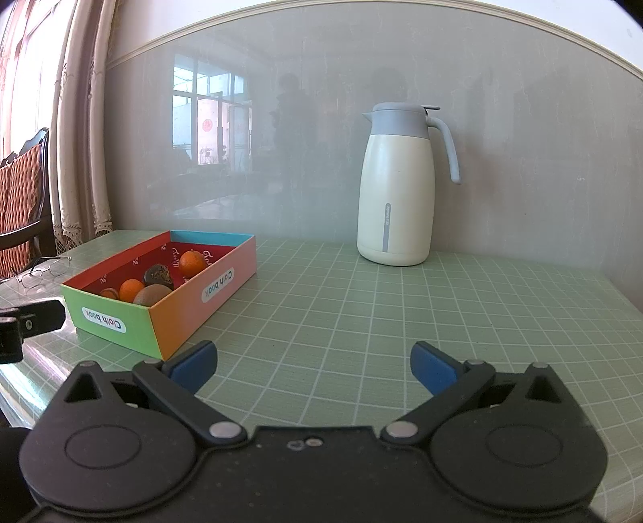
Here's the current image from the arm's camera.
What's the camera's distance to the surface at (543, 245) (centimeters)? 49.9 cm
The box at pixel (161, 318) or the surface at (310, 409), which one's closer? the surface at (310, 409)
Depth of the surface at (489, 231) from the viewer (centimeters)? 52.7 cm
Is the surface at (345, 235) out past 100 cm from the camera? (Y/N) N
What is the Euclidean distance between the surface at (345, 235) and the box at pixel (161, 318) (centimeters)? 43.8 cm
